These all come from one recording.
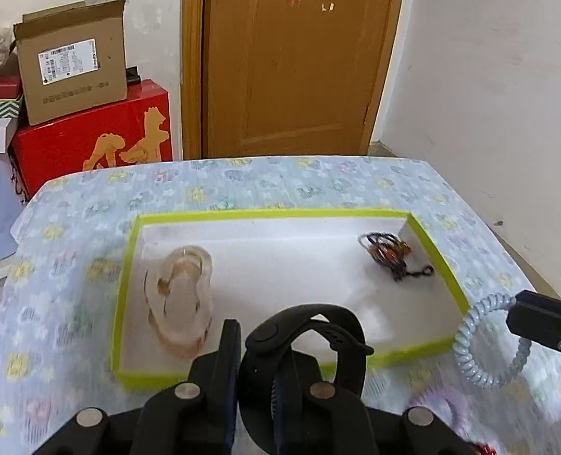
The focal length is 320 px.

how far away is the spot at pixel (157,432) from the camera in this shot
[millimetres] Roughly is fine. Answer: 57 mm.
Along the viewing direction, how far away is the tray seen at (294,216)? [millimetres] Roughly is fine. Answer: 304 mm.
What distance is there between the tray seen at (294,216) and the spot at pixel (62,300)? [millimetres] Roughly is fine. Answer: 226 mm.
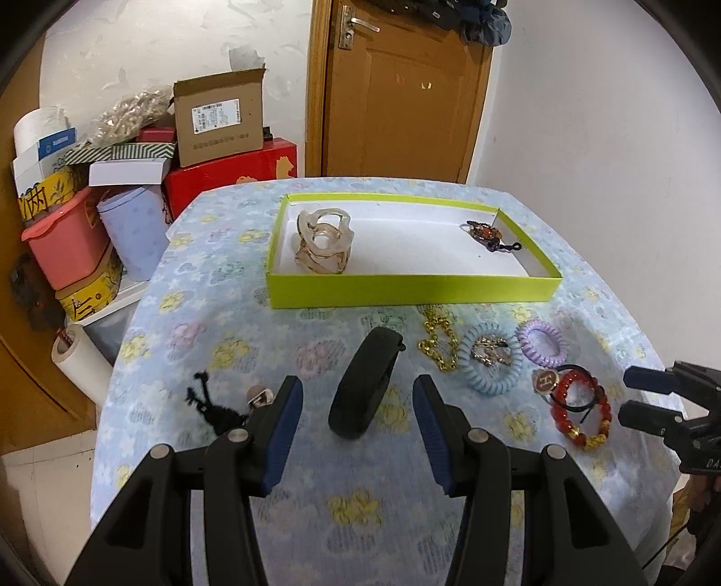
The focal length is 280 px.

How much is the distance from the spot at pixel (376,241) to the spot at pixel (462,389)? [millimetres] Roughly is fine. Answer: 176 mm.
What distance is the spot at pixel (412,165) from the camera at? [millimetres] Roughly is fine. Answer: 1112 mm.
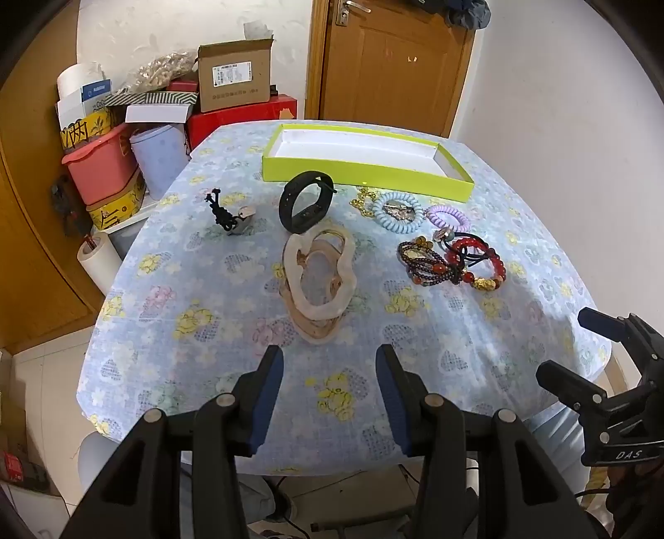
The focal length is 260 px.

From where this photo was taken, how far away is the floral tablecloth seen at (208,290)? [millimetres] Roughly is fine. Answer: 183 mm.
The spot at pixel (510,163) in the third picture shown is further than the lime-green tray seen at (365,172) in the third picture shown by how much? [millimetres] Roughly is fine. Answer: 725 mm.
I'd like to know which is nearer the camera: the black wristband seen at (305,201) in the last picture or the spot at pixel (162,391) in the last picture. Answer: The spot at pixel (162,391) in the last picture.
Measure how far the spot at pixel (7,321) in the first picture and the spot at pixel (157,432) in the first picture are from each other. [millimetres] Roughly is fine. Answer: 249 mm.
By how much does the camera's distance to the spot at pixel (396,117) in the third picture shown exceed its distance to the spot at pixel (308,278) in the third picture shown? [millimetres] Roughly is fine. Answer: 862 mm.
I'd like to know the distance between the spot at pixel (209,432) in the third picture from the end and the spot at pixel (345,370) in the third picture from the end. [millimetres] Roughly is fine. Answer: 81 mm.
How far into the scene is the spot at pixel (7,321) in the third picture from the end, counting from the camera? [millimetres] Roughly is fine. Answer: 192 mm.
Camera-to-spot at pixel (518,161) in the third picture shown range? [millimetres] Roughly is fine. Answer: 953 mm.
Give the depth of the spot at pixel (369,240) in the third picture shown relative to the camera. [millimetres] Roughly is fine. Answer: 232 mm.
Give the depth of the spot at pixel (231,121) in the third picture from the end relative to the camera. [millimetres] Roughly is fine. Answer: 1006 mm.
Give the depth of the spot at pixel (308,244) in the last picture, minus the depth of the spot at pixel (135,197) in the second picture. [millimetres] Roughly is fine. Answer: -279 mm.
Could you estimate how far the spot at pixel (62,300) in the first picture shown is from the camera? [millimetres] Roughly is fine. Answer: 223 mm.
